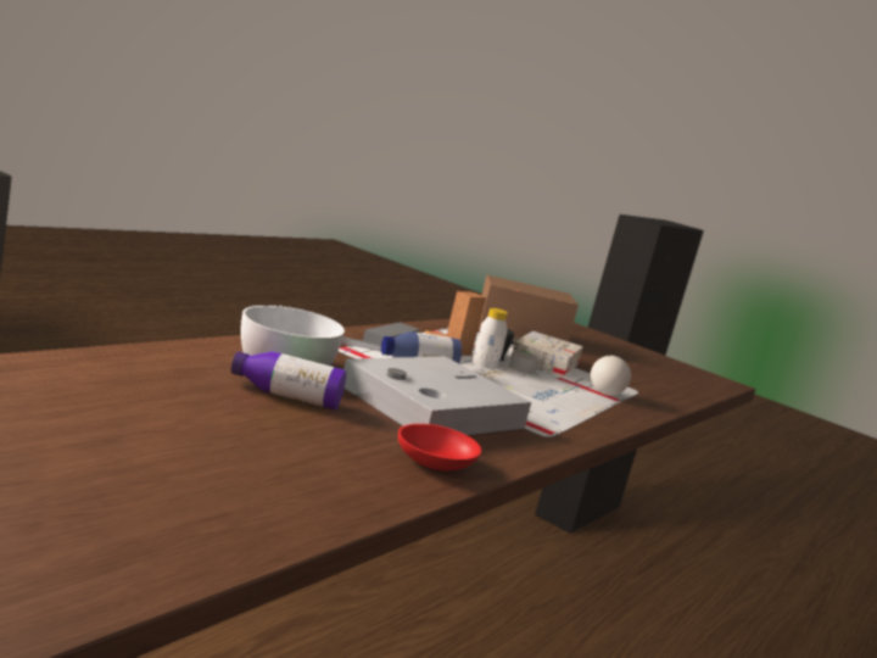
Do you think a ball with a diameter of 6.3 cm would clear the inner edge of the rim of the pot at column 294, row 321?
yes
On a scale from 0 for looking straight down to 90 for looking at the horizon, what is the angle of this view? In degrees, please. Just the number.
77
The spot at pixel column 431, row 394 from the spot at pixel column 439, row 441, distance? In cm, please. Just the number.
11.2
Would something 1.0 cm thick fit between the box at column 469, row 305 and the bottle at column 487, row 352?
yes
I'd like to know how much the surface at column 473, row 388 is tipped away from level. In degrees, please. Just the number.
0
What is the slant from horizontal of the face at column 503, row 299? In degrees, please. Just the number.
90
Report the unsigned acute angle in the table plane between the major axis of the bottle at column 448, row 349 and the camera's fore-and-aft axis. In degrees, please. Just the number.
69
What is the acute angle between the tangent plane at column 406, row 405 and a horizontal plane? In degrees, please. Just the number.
89
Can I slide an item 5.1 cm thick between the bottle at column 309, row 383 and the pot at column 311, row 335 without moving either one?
no
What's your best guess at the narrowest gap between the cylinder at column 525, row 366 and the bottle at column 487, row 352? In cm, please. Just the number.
2.6
